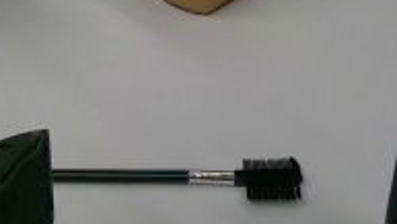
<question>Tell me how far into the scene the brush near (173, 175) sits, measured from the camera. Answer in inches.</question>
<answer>roughly 8 inches</answer>
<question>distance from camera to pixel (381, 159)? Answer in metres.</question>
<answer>roughly 0.21 metres</answer>
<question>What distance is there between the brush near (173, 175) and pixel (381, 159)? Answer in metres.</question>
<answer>roughly 0.10 metres</answer>
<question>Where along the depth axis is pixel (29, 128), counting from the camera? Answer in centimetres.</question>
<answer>roughly 22 centimetres</answer>
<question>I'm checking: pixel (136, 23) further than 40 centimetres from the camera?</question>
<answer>no</answer>
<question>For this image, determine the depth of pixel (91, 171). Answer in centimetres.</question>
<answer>roughly 20 centimetres</answer>
